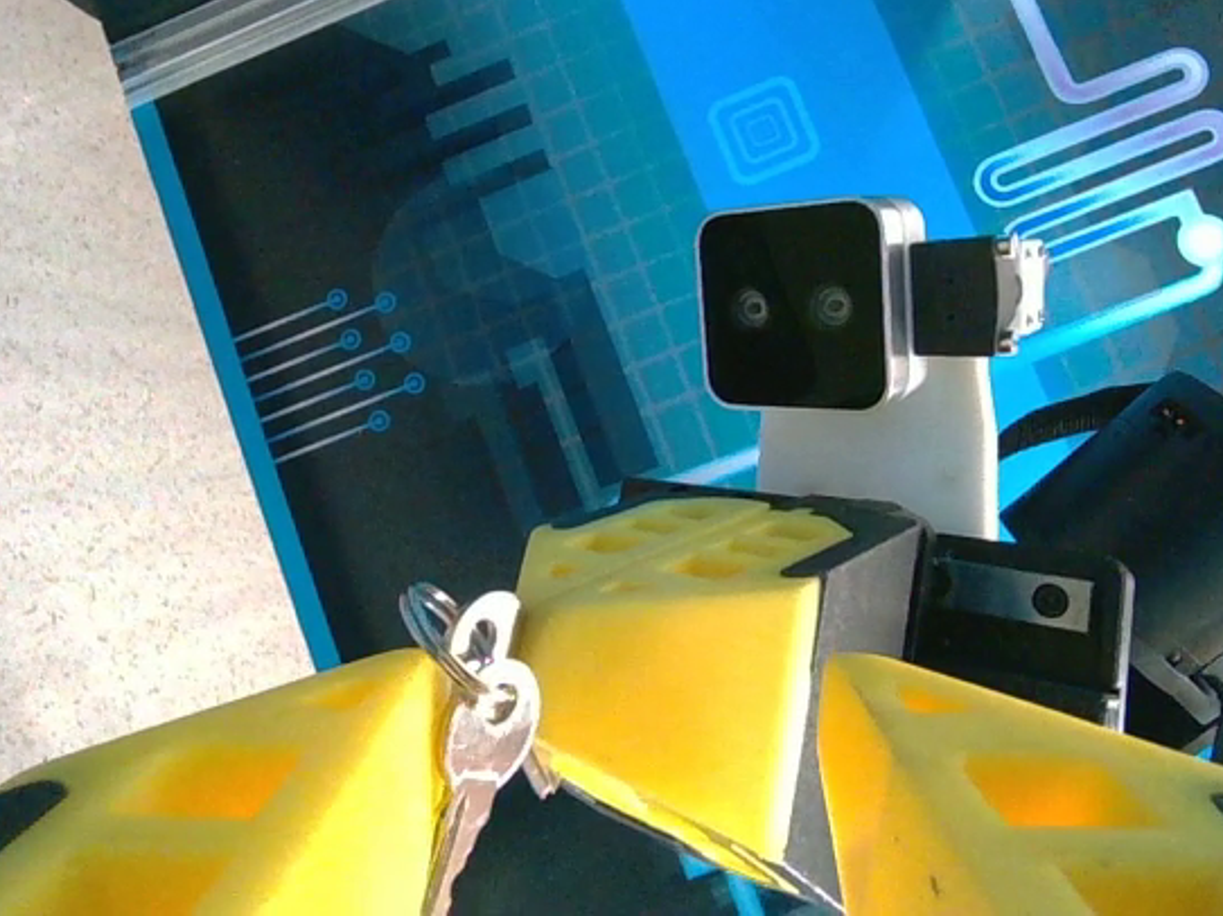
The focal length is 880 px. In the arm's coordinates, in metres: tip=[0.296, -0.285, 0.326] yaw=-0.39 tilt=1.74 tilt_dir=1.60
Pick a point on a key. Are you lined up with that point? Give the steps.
Key: pixel (490, 725)
Where the gripper would land, going straight down: left of the picture
Offset right in the picture ≈ 0.000 m
Offset up in the picture ≈ 0.006 m
Picture right, in the arm's axes = (cos(yaw), sin(yaw)) = (cos(-0.39), sin(-0.39)) = (0.925, -0.380)
Picture up, in the arm's axes = (-sin(yaw), cos(yaw)) = (0.380, 0.925)
Move = offset right · picture right + offset up · picture up = 0.000 · (0.925, -0.380) + 0.006 · (0.380, 0.925) = (0.002, 0.006) m
New position = tip + move = (0.296, -0.285) + (0.002, 0.006) = (0.298, -0.279) m
Distance to move = √(0.002² + 0.006²) = 0.006 m
Lined up (within 0.02 m)? 0.006 < 0.02, so yes
